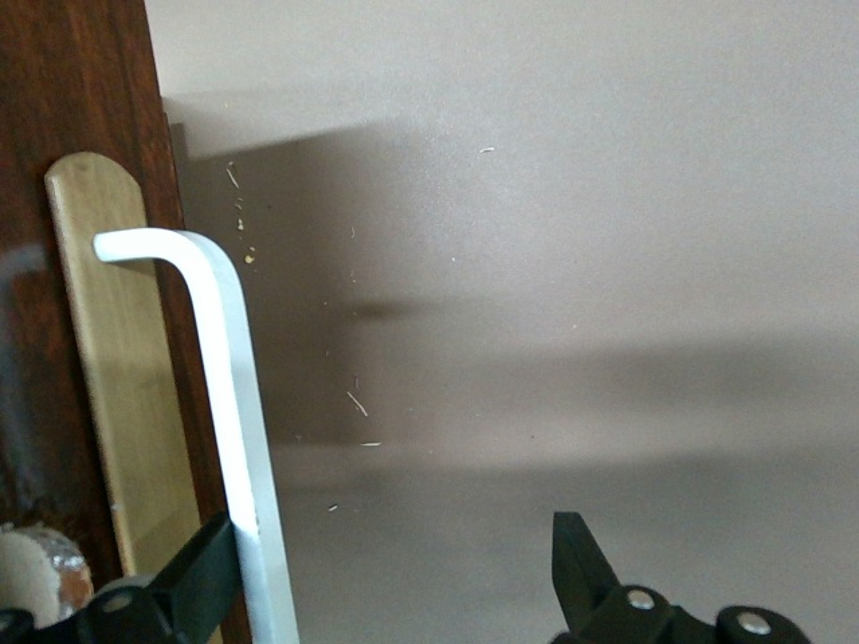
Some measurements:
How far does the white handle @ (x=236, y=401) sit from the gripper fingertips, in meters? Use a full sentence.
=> The distance from the fingertips to the white handle @ (x=236, y=401) is 0.068 meters.
